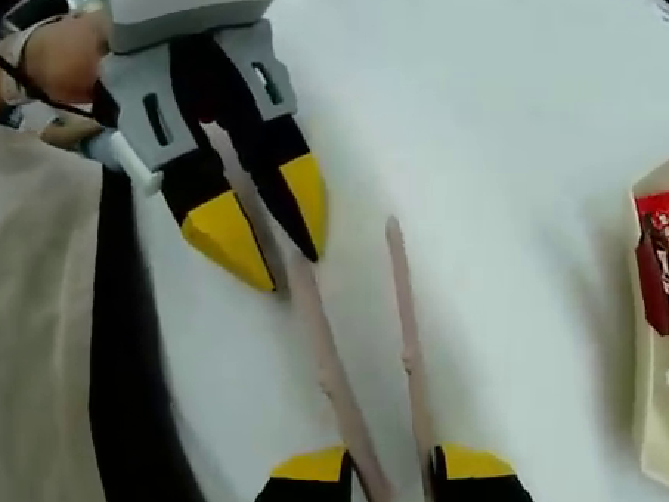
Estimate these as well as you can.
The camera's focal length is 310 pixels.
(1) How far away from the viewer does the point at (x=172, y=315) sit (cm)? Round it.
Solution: 19 cm
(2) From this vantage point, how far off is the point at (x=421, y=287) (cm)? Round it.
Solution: 13 cm
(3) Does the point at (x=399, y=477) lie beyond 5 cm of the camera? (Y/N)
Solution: Y
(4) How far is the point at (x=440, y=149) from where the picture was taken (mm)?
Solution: 150 mm
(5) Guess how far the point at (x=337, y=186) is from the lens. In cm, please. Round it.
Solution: 16 cm
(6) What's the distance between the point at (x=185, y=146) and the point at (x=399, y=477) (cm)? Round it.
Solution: 17 cm
